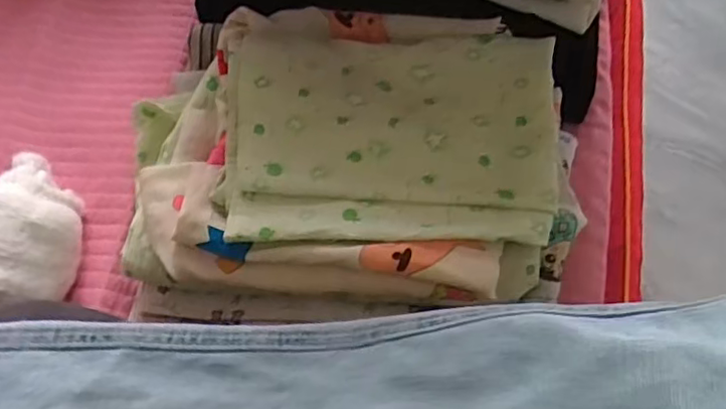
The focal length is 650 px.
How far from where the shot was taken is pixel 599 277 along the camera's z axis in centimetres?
47.3

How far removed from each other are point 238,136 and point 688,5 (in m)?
0.99

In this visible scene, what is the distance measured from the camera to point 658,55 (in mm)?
1132

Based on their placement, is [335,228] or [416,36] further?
[416,36]

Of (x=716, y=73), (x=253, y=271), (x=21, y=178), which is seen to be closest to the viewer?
(x=253, y=271)

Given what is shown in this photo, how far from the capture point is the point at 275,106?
16.79 inches

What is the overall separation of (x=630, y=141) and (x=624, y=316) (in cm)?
25.6

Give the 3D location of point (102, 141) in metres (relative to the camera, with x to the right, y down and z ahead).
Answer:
(-0.219, -0.053, 0.546)

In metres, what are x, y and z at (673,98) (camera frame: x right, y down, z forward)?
(0.530, -0.181, 1.112)

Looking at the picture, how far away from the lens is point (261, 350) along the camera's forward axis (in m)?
0.37

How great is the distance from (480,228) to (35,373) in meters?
0.26

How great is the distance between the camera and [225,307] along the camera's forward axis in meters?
0.45

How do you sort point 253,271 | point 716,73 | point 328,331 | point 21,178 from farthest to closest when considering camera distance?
point 716,73 > point 21,178 > point 253,271 > point 328,331

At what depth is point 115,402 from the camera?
333 mm

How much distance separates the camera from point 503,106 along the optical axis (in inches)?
17.29

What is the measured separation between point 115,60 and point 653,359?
1.617 ft

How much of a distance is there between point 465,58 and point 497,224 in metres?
0.12

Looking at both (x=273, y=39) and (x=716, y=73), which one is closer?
(x=273, y=39)

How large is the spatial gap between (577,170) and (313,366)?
0.27 metres

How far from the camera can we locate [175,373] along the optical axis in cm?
35.0

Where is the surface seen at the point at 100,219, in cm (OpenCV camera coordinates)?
(-20.1, 1.1, 49.8)

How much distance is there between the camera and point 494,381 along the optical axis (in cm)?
33.1

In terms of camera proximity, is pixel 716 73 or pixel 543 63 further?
pixel 716 73
